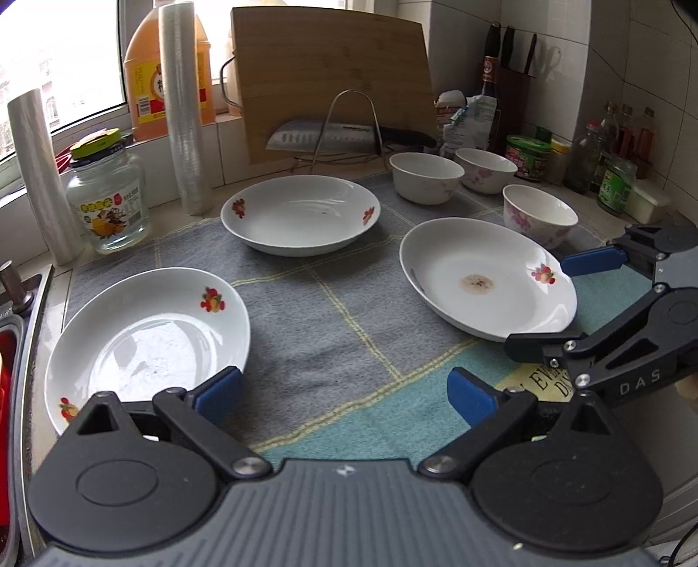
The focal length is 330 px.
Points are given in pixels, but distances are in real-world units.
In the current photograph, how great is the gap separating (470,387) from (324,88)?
0.465 m

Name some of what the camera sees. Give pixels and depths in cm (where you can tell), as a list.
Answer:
- cutting board (332, 74): 41.7 cm
- brown stain (484, 275): 31.8 cm
- glass jar (107, 201)

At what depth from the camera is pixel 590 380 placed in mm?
98

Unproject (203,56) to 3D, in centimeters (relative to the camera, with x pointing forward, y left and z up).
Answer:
(35.5, 21.3, 35.5)

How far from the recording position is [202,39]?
35.0 centimetres

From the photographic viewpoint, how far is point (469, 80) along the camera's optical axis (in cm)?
60.9

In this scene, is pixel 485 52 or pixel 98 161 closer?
pixel 98 161

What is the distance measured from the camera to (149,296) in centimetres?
25.9

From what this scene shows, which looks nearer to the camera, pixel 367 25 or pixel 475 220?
pixel 475 220

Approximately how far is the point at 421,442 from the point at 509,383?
0.090 metres

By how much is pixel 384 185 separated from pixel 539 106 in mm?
497

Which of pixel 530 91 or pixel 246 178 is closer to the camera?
pixel 246 178

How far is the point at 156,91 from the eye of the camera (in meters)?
0.347

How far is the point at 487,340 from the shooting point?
0.258m

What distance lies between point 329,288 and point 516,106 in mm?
661

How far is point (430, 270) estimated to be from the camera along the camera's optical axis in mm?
316

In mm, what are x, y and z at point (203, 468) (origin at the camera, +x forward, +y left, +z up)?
(52, 28, -34)

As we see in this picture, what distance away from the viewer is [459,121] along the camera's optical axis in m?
0.555
